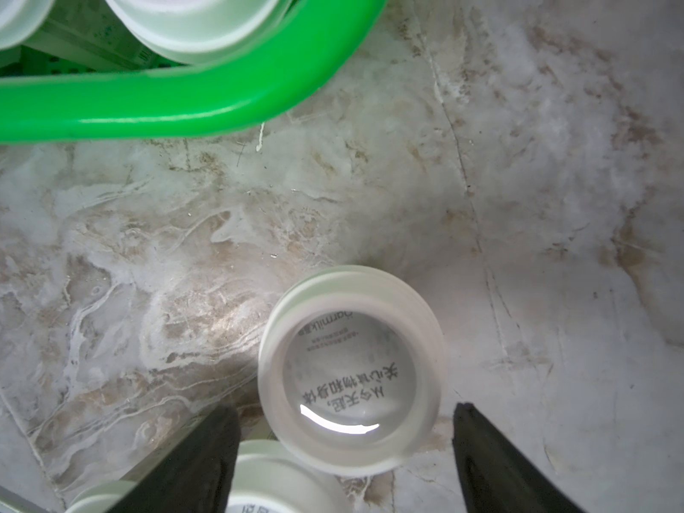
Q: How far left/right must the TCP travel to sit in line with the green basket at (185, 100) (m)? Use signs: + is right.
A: -0.043
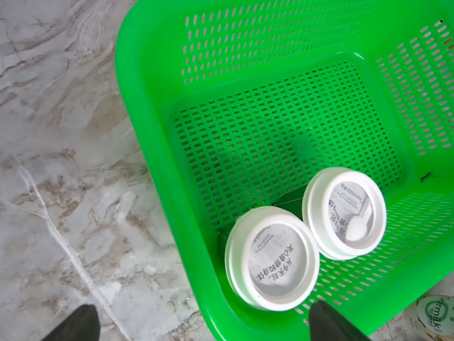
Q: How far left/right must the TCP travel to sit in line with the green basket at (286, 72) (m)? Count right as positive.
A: 0.104
